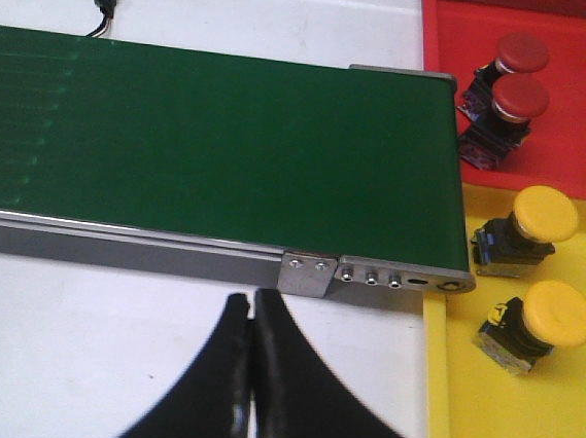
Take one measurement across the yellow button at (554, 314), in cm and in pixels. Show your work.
Real size ≈ 3.5 cm
Opposite edges: (554, 281), (554, 344)
Size in the image = 344 − 281 = 63 px
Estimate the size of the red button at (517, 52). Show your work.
Real size ≈ 3.6 cm
Opposite edges: (497, 52), (548, 52)
Size in the image = 548 − 497 = 51 px
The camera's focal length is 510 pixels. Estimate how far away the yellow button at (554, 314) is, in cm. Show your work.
Depth = focal length × real size ÷ size in the image = 510 × 3.5 ÷ 63 = 28.3 cm
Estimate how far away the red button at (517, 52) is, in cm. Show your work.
Depth = focal length × real size ÷ size in the image = 510 × 3.6 ÷ 51 = 36.0 cm
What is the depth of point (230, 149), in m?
0.34
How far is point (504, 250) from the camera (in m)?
0.34
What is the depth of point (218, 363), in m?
0.08
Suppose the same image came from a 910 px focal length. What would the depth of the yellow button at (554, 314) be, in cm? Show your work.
Depth = focal length × real size ÷ size in the image = 910 × 3.5 ÷ 63 = 50.6 cm
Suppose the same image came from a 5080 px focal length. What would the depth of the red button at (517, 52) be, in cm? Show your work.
Depth = focal length × real size ÷ size in the image = 5080 × 3.6 ÷ 51 = 358.6 cm
